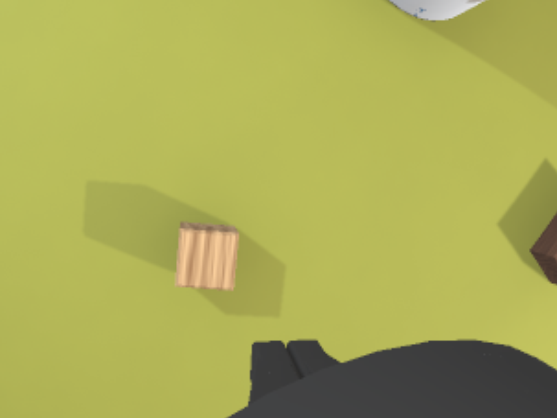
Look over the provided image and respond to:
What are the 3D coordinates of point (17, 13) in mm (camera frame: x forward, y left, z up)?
(197, 129, 98)

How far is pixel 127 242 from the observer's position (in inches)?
8.65

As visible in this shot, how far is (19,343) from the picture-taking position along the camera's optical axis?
214 millimetres

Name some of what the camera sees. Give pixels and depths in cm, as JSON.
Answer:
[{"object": "block", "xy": [206, 256], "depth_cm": 20.2}]

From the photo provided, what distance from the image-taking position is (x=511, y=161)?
256 millimetres

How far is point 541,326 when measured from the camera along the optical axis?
273 millimetres

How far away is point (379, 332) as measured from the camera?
24.9cm

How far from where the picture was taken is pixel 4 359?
21.3 centimetres

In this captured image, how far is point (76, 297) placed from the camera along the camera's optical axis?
218mm

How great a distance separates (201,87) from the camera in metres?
0.219
